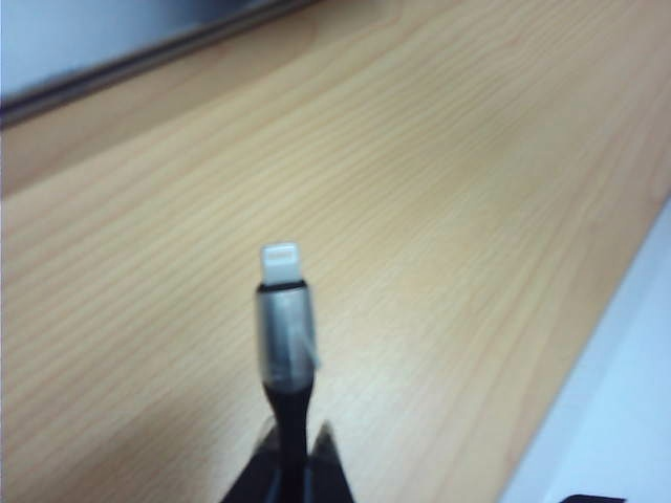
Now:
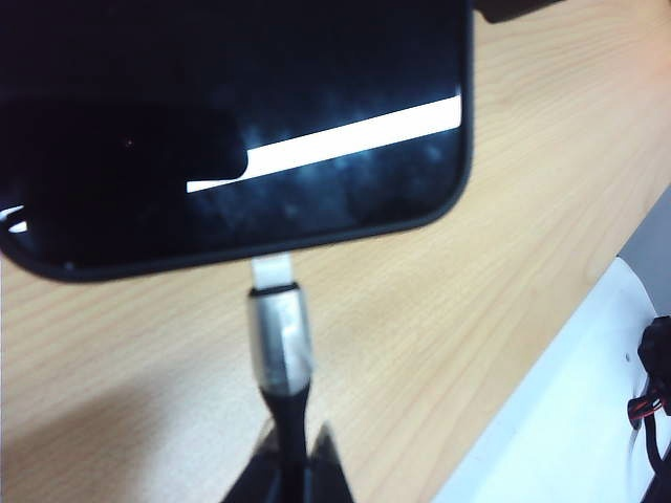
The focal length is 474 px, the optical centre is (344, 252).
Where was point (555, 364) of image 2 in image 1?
[636, 295]
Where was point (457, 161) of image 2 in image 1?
moved
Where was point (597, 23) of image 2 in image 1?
out of view
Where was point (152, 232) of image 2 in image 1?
moved
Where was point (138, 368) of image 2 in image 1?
[200, 375]
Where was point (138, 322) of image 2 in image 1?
[191, 334]
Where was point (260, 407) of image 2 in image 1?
[322, 391]
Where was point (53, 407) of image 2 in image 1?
[131, 422]
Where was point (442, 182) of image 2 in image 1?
moved
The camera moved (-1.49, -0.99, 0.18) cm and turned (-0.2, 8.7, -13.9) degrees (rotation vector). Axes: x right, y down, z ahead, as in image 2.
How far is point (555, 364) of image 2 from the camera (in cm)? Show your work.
Same point in image 1: (636, 295)
Lens distortion: small
Without the rotation = (636, 295) rotated by (0.2, -8.7, 13.9) degrees = (528, 346)
Shift in x = 528 - 555 = -27 px
Pixels from centre = 528 - 344 = 184 px
Depth = (focal length * move right - pixels from centre * move ahead) / shift = (474 * (-1.49) - 184 * 0.18) / (-27) = (-706.26 - 33.12) / (-27) = -739.38 / (-27) = 27.4 cm
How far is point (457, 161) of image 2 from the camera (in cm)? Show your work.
Same point in image 1: it moved, so can't triangulate
Depth by eye ~ 8.5 cm
